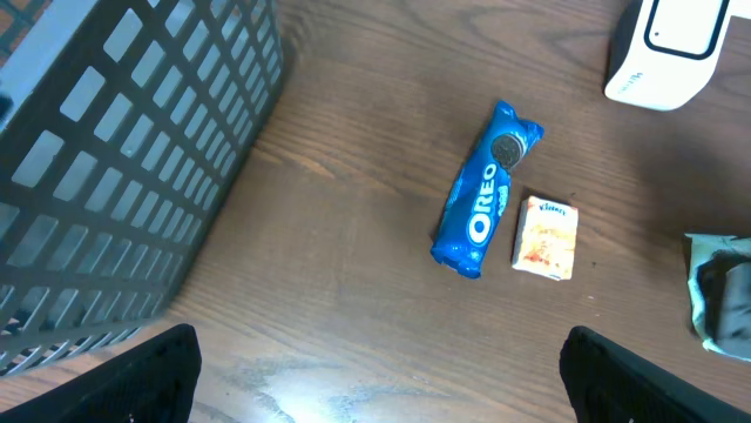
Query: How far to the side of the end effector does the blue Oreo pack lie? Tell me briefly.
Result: Something like 4.0 inches to the right.
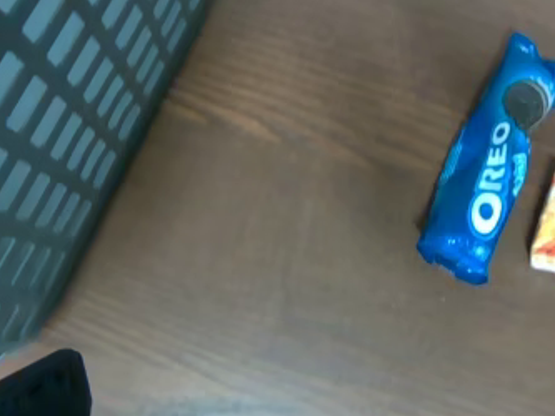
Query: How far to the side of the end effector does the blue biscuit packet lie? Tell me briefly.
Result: Something like 3.9 inches to the right.
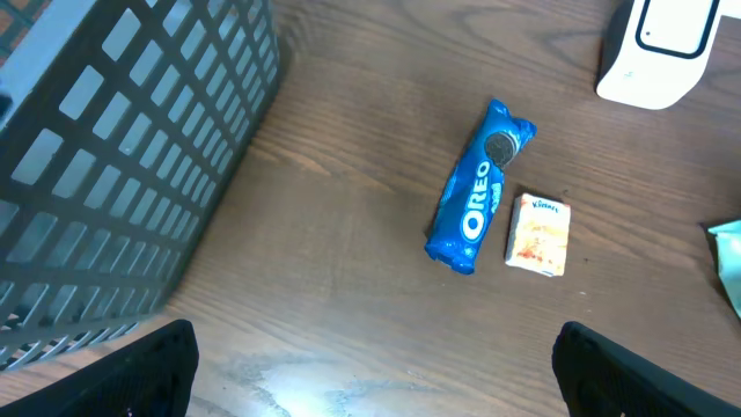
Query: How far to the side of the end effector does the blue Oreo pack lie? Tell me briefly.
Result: Something like 3.9 inches to the right.
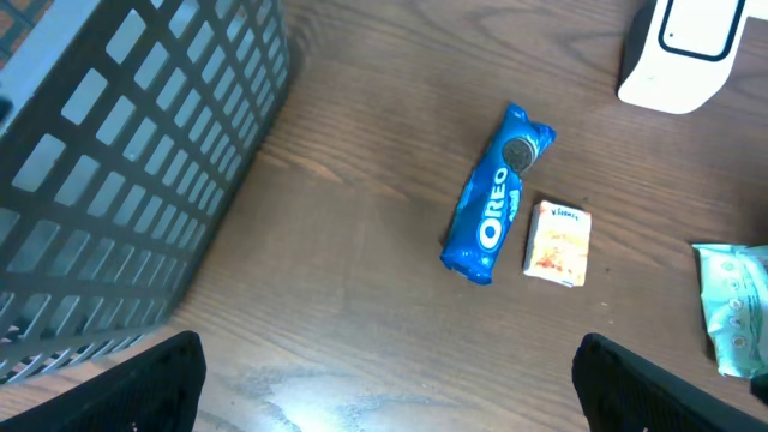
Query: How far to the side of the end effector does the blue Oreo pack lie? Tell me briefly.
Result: Something like 4.0 inches to the right.
